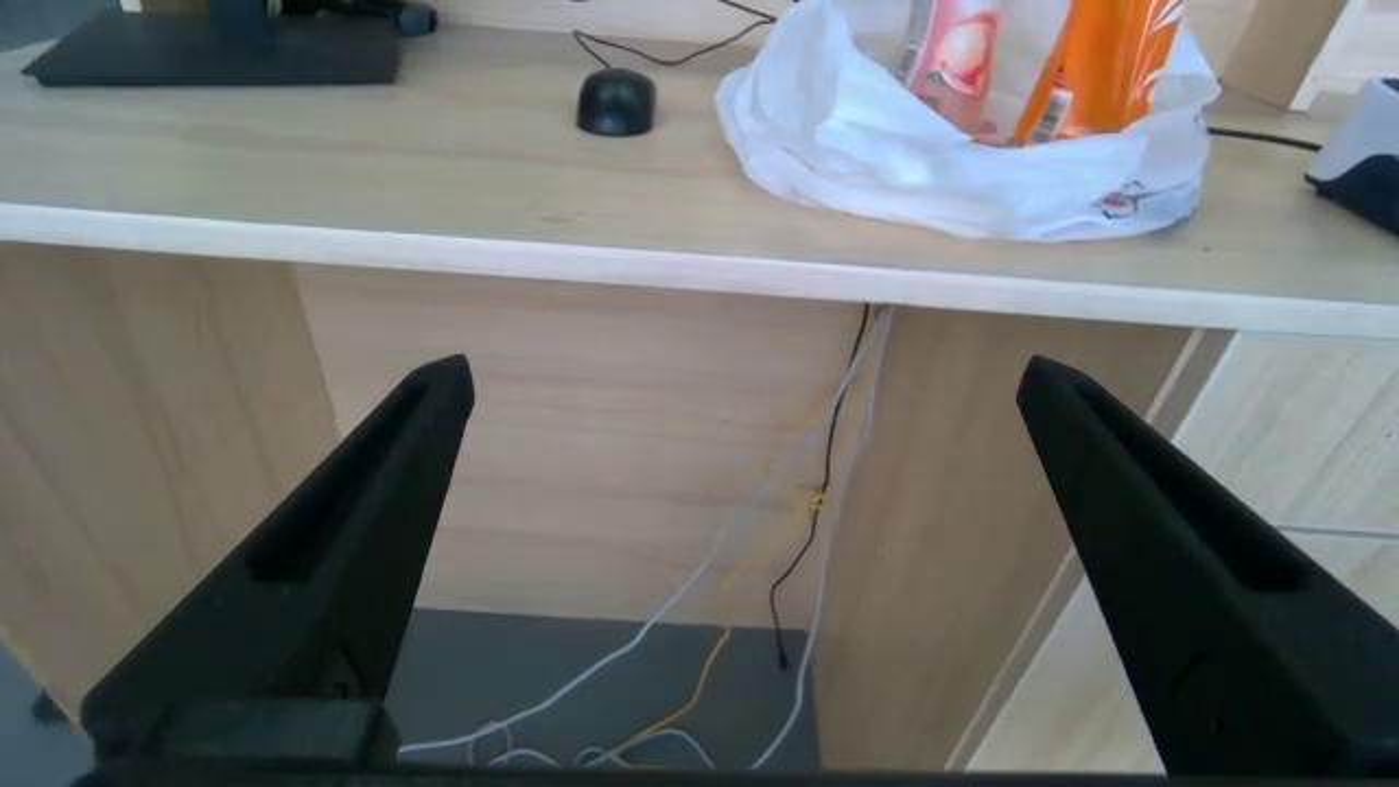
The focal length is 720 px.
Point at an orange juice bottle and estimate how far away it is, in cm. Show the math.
Location: (1096, 88)
Edge pixels: (1056, 51), (1150, 93)
Size in pixels = √((1150 - 1056)² + (93 - 51)²) = 103 px
Real size ≈ 5.9 cm
Depth = focal length · real size / size in pixels = 720 · 5.9 / 103 = 41.2 cm
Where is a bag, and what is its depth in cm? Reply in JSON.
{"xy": [842, 145], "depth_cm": 31.7}
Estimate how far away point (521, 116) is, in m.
0.500
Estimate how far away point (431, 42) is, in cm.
65.5
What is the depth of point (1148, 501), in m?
0.098
